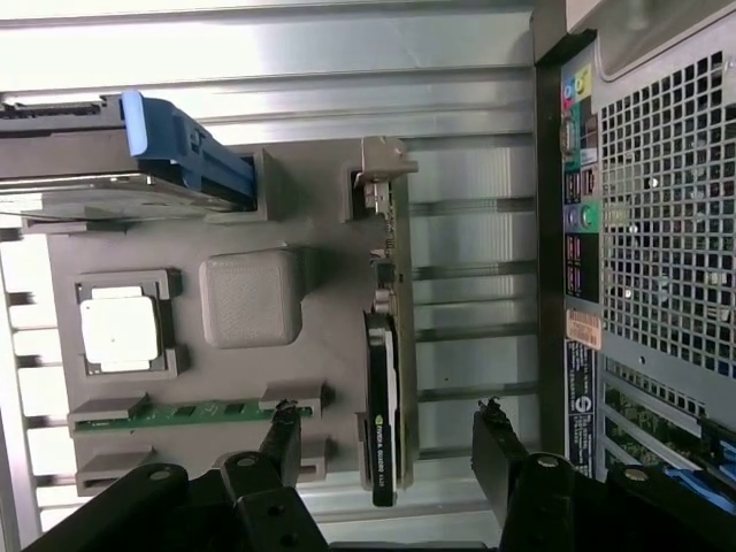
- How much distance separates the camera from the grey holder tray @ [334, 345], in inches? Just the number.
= 11.1
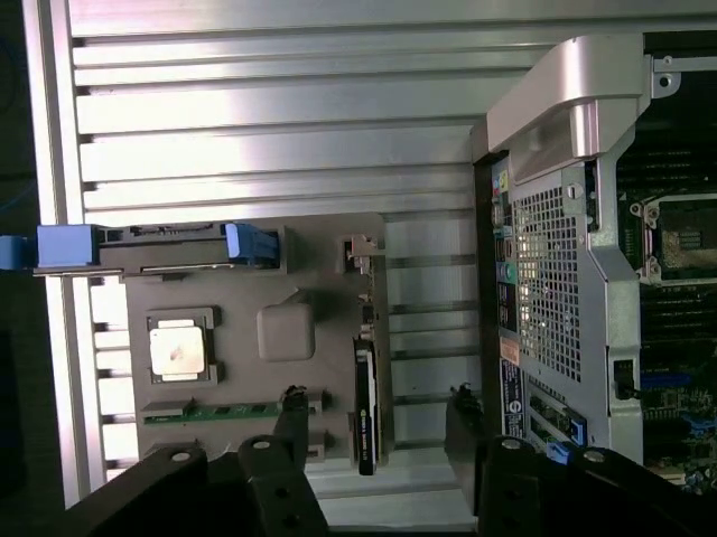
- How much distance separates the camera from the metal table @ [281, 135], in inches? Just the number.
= 14.7
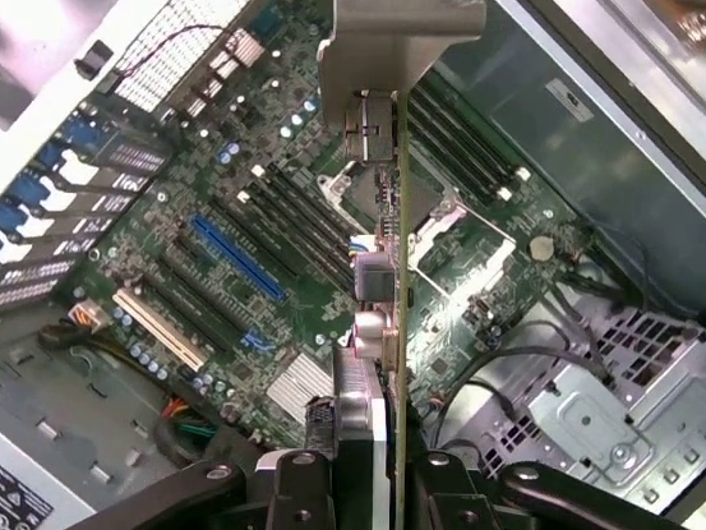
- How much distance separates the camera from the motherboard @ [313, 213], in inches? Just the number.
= 15.3
